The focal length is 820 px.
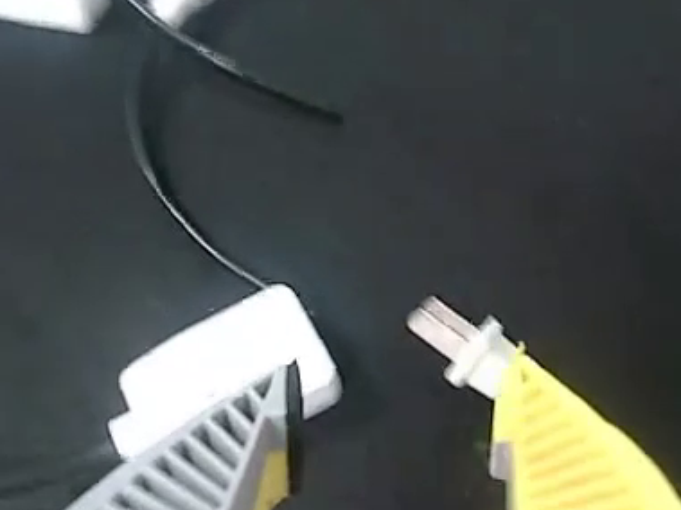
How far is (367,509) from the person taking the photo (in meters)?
0.204

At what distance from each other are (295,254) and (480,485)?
0.082 m

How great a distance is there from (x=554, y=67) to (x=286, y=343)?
0.129m

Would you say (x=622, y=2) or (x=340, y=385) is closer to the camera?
(x=340, y=385)

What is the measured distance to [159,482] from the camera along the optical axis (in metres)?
0.097

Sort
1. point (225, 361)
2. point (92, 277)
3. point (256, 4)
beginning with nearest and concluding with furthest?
point (225, 361), point (92, 277), point (256, 4)

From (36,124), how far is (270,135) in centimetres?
7.7

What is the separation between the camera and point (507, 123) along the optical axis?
25.2 cm

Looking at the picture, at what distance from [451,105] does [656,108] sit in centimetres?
6.2

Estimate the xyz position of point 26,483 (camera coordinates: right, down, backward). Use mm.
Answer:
(-82, 59, -213)

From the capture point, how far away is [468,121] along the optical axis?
25.4 centimetres

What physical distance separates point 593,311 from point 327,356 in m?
0.075

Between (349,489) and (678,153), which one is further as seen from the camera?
(678,153)

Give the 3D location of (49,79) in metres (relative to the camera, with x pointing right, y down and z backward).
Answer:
(-0.098, -0.059, -0.273)

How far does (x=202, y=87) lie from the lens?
26.7 centimetres

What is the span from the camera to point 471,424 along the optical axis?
0.211 metres

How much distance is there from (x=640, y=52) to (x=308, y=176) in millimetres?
114

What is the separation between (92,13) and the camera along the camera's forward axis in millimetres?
280

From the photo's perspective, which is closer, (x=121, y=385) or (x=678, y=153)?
(x=121, y=385)

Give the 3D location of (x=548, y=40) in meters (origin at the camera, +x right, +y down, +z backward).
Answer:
(0.068, -0.070, -0.266)

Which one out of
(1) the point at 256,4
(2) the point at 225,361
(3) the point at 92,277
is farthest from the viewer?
(1) the point at 256,4

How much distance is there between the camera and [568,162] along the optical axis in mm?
244

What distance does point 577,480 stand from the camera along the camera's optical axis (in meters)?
0.104
